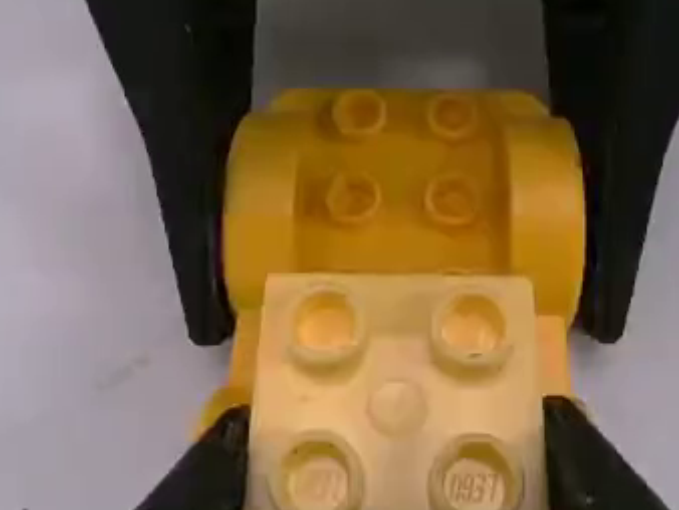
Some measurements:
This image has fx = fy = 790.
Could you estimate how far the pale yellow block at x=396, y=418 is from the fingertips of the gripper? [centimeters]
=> 1.4cm
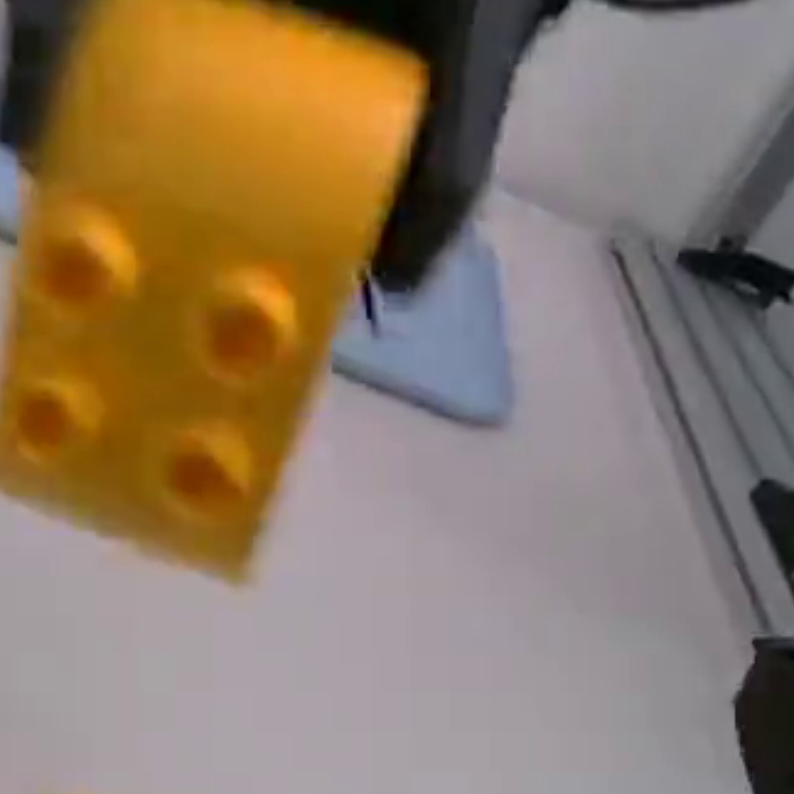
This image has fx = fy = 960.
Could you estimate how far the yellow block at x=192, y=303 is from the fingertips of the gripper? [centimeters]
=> 4.0cm
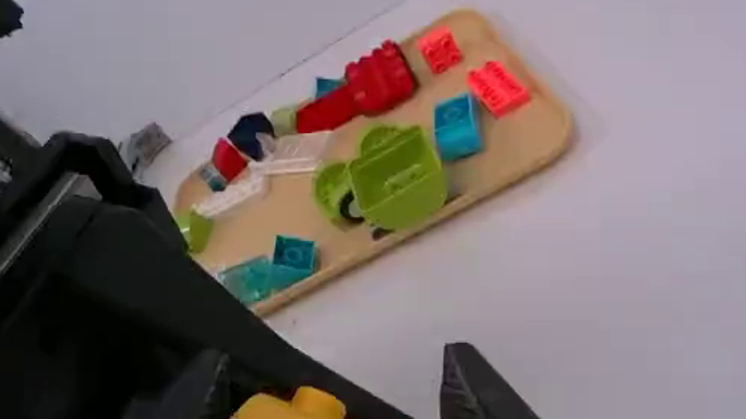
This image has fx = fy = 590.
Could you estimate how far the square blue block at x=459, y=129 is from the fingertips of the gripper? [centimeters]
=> 37.2cm
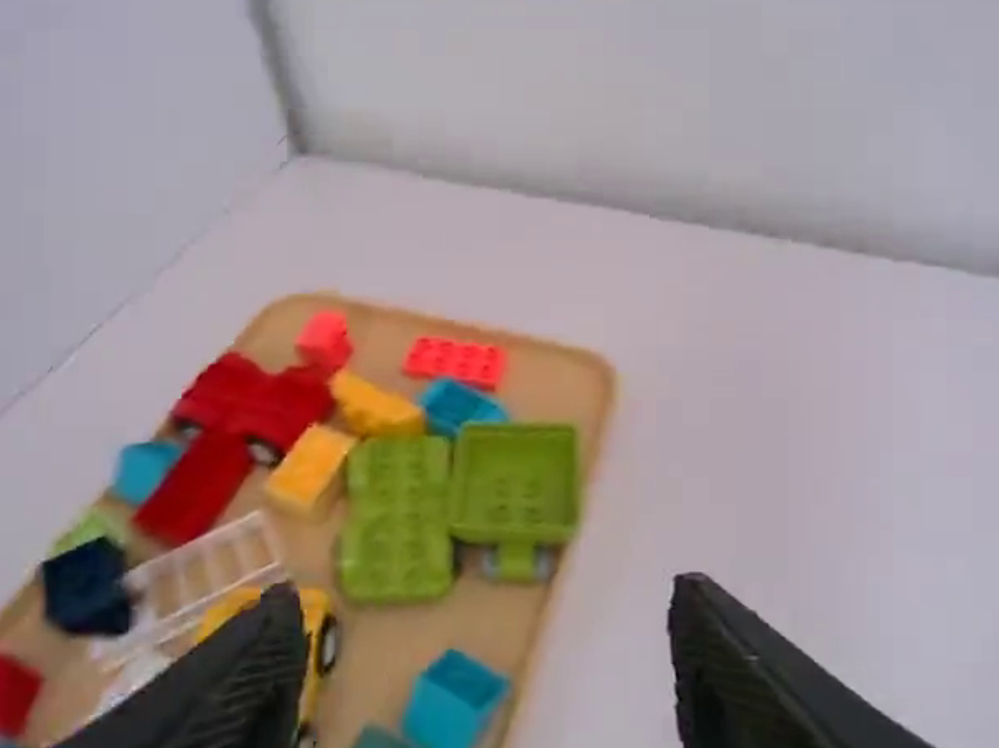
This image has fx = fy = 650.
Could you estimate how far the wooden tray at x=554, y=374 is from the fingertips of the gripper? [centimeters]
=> 33.8cm
